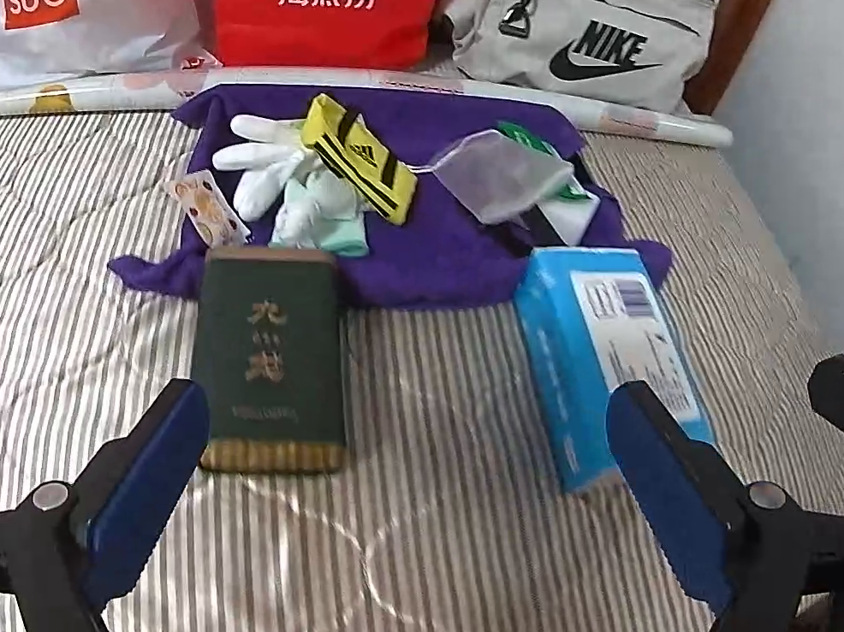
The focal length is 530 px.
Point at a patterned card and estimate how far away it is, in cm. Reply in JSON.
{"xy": [211, 207], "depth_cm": 35.0}
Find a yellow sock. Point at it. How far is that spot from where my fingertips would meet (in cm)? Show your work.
Where the fingertips would meet: at (408, 377), depth ≈ 13.1 cm
Yellow sock: at (361, 156), depth ≈ 40.0 cm
Ahead = object depth − fingertip depth = 40.0 − 13.1 = 26.9 cm
Right of the fingertips ≈ -3.6 cm
Down from the fingertips ≈ -10.0 cm
Total distance = √(ahead² + right² + down²) = √(26.9² + (-3.6)² + (-10.0)²) = 28.9 cm
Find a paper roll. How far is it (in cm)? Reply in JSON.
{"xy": [92, 96], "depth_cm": 42.3}
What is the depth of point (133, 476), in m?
0.076
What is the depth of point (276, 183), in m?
0.374
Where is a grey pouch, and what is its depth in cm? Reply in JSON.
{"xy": [579, 23], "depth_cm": 51.3}
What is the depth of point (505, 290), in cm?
37.6
